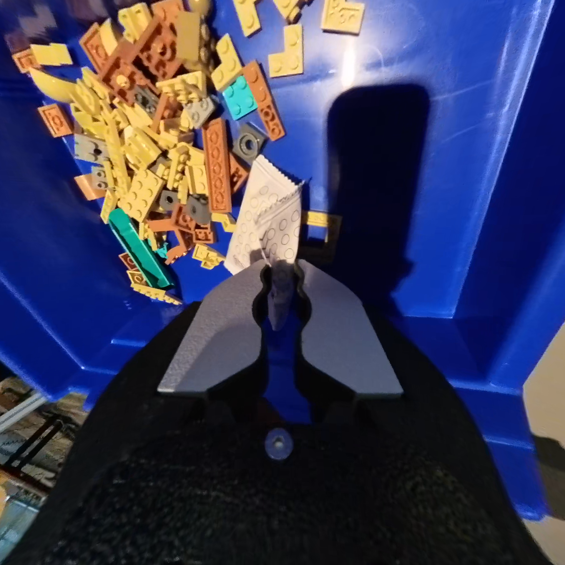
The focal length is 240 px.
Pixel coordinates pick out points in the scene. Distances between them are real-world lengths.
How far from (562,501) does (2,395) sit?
1.79m

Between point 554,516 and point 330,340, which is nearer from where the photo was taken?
point 330,340

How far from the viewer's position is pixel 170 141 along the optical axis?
13.5 centimetres

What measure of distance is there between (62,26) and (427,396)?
223 mm

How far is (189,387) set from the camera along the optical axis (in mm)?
63

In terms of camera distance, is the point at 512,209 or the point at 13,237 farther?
the point at 13,237

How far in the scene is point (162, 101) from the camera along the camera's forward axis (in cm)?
12.0

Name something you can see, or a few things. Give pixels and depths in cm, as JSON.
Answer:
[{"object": "blue bin", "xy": [458, 153], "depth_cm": 11.6}, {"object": "white paper bag", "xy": [266, 214], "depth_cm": 11.2}]

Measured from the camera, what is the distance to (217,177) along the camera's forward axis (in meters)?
0.14

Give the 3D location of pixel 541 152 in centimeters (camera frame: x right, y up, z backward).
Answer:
(10.2, 5.1, -9.3)

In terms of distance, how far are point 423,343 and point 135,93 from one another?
216 millimetres

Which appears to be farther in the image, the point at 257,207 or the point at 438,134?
the point at 257,207

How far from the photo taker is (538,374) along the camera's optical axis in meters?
0.18

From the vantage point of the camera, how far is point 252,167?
13.8 centimetres

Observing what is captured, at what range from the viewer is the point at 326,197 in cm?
14.2

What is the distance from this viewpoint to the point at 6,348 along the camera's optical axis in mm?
144

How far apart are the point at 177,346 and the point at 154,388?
1.4cm

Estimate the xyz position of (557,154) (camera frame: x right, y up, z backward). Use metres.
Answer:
(0.100, 0.047, -0.086)
